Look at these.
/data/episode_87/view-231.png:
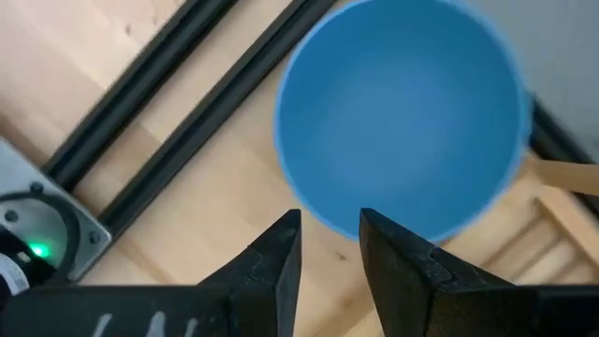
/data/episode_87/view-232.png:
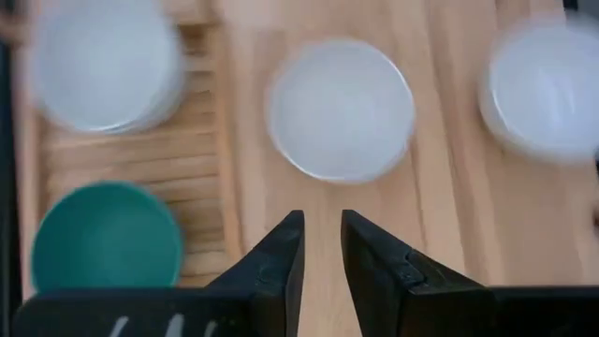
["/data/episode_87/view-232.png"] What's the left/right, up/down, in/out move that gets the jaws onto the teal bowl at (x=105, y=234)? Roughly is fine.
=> Left: 236 mm, down: 132 mm, forward: 202 mm
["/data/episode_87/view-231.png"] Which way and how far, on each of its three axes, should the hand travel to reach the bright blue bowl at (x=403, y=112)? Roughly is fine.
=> Right: 65 mm, up: 20 mm, forward: 132 mm
